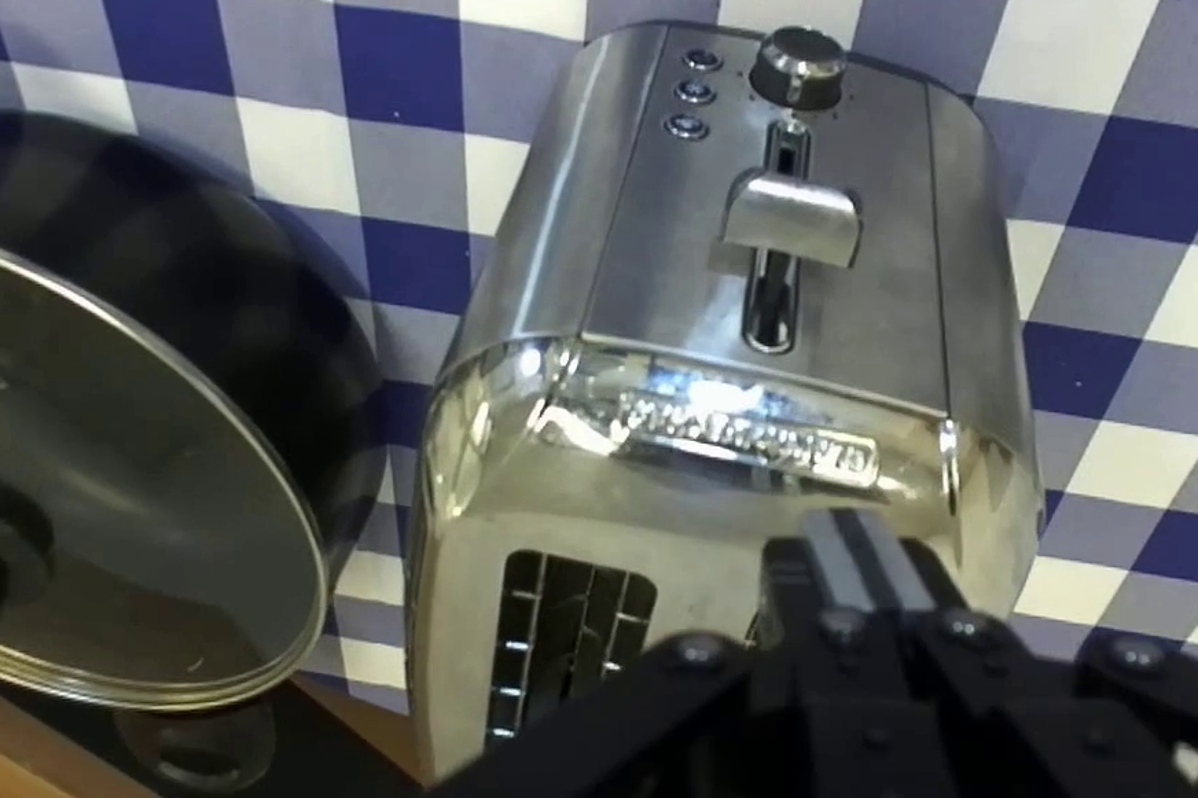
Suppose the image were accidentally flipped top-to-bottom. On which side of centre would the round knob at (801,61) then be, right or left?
Right.
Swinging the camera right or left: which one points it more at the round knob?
Right.
